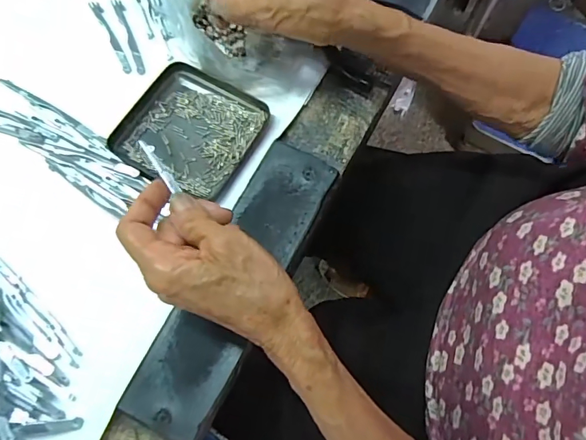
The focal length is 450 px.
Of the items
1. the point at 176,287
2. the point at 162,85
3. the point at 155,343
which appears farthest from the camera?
the point at 162,85

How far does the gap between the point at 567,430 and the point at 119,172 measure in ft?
1.051

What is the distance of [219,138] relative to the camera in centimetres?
36.0

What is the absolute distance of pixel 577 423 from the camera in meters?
0.205

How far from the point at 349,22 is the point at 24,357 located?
0.310 meters

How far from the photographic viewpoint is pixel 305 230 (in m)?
0.322

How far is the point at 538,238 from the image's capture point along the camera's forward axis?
0.285 metres

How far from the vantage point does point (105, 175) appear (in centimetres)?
33.8

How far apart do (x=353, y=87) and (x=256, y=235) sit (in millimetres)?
156

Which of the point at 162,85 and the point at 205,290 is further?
the point at 162,85

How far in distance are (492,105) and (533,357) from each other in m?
0.191

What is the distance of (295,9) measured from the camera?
0.300 meters

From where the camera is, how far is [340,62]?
379mm

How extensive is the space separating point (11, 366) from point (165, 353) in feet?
0.321

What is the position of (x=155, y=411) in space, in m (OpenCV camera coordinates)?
(-0.085, 0.119, 0.282)

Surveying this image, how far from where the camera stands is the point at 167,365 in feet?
0.959

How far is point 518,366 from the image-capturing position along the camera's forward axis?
0.855 ft

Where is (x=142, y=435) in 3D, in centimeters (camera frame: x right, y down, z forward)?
(-9.6, 13.7, 28.8)

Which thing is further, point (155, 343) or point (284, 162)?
point (284, 162)

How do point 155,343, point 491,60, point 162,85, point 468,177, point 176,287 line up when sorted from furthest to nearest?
point 468,177 → point 162,85 → point 491,60 → point 155,343 → point 176,287

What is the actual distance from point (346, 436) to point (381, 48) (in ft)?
0.848

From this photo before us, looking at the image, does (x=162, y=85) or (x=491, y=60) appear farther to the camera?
(x=162, y=85)

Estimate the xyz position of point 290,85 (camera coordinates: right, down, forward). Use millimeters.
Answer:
(-2, -114, 379)
